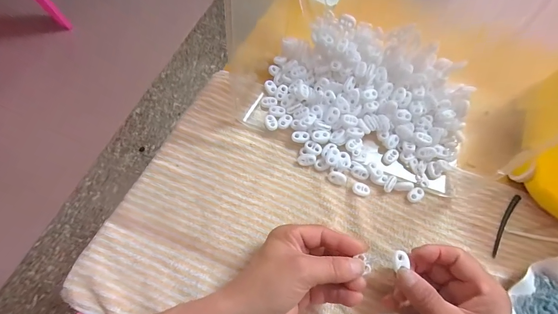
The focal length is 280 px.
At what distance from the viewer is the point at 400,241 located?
323 mm

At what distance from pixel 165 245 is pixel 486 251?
1.206 ft

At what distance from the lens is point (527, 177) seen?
33.1 centimetres

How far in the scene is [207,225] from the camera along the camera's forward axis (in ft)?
1.05

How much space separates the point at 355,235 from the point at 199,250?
178 millimetres

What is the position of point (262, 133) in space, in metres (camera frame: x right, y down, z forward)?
(-0.022, -0.030, 0.364)

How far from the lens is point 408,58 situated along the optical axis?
357mm

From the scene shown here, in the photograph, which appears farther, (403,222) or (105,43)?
(105,43)

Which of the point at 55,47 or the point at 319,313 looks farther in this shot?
the point at 55,47

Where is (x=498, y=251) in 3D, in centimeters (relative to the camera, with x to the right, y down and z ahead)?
(25.3, 10.9, 32.1)

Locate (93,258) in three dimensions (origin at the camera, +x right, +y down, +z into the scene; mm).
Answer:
(-199, 109, 298)

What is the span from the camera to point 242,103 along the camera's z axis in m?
0.37

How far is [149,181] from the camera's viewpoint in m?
0.34

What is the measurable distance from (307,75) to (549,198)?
1.047ft

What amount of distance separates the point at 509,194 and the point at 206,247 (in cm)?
37.0

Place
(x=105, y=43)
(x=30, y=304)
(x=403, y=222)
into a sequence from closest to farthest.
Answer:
(x=403, y=222) < (x=30, y=304) < (x=105, y=43)

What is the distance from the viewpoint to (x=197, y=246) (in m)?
0.31

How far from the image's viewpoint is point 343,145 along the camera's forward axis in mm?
344

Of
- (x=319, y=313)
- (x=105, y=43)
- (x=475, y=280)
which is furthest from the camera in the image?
(x=105, y=43)

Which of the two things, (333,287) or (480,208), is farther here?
(480,208)

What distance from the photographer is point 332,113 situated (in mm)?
349

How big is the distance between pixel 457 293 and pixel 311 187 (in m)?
0.17

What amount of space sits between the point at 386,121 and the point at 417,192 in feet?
0.31
